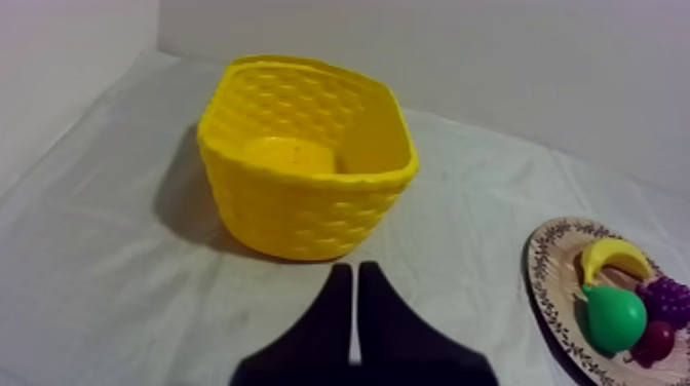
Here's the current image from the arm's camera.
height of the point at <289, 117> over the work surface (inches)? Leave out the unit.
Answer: 1.4
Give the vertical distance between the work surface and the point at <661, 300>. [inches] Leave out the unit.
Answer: 1.6
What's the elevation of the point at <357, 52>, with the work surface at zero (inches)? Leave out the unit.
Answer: 2.9
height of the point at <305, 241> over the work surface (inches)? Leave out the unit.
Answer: 1.5
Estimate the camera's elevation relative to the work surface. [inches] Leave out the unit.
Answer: 11.2
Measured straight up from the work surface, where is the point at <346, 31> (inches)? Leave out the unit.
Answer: 4.2
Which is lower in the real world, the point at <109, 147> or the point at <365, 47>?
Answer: point at <109, 147>
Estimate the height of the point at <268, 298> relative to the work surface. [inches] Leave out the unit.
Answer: 0.0
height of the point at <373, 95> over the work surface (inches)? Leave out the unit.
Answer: 3.7
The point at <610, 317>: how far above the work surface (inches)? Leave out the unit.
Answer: 1.6
